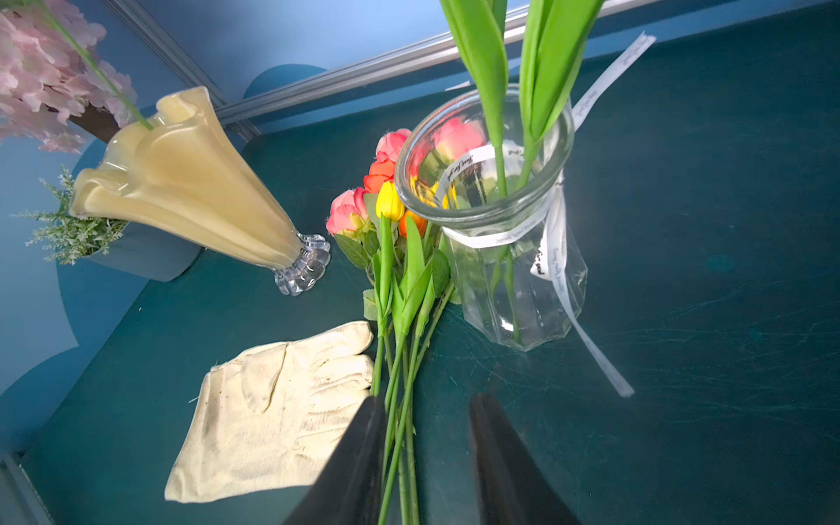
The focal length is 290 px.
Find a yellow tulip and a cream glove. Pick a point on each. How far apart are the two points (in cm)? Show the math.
Yellow tulip: pixel (389, 204), depth ~ 34.5 cm
Cream glove: pixel (281, 400), depth ~ 33.6 cm
Difference across the image ~ 24.3 cm
Depth difference = 34.5 - 33.6 = 0.9 cm
Total distance = sqrt(difference across the image**2 + depth difference**2) = sqrt(24.3**2 + 0.9**2) = 24.3 cm
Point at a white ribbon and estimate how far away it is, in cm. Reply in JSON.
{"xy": [549, 212], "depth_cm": 16.7}
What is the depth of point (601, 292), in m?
0.27
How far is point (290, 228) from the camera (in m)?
0.39
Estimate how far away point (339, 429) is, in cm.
29.0
